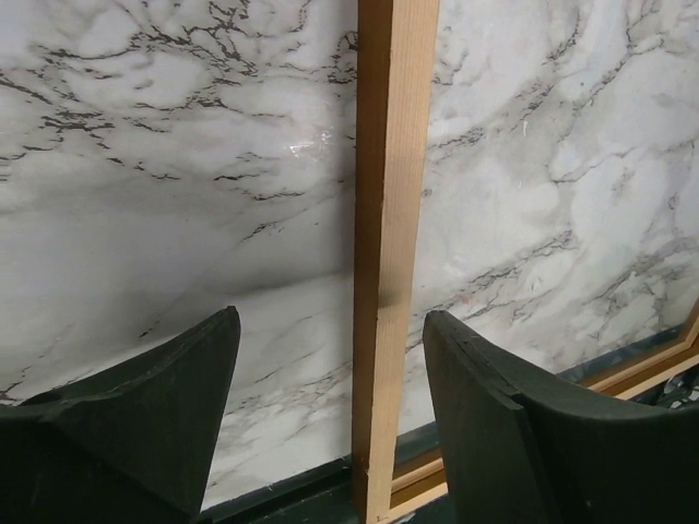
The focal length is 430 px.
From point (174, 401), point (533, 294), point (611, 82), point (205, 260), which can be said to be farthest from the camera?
point (533, 294)

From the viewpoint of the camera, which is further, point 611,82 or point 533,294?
point 533,294

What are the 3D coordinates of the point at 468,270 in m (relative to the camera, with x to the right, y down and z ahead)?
(0.055, 0.001, 0.203)

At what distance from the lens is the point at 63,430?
0.057 meters

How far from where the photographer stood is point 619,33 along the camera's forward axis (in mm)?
172

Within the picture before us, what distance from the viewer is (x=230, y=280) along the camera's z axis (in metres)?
0.150

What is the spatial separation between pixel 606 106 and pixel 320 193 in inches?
5.51

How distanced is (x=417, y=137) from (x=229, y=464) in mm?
166

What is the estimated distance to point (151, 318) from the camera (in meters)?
0.144

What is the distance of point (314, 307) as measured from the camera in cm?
17.2

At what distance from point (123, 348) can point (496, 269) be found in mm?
166

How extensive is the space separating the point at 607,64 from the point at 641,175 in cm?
7.7

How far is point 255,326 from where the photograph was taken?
164mm

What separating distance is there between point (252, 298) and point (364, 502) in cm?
14.8

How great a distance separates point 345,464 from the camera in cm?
23.9

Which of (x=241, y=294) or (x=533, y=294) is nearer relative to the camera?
(x=241, y=294)

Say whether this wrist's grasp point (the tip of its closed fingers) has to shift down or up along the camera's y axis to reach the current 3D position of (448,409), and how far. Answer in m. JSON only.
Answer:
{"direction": "down", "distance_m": 0.020}

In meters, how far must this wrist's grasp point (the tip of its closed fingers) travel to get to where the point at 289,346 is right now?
0.037

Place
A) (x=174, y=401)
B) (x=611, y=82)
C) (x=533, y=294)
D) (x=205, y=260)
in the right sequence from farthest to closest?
1. (x=533, y=294)
2. (x=611, y=82)
3. (x=205, y=260)
4. (x=174, y=401)

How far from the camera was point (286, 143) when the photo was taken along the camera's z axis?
0.135m

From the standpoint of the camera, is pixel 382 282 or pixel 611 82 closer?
pixel 382 282

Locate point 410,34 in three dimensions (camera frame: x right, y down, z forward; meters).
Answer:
(0.016, -0.063, 0.115)

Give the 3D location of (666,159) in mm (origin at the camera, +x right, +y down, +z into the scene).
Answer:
(172, -59, 231)

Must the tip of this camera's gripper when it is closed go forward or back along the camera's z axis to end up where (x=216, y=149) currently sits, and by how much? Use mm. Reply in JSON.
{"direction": "back", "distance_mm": 23}

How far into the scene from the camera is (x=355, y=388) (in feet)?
0.670

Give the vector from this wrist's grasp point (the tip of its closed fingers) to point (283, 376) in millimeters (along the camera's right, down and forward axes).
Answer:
(-23, 28, 35)

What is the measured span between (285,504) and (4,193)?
0.203 meters
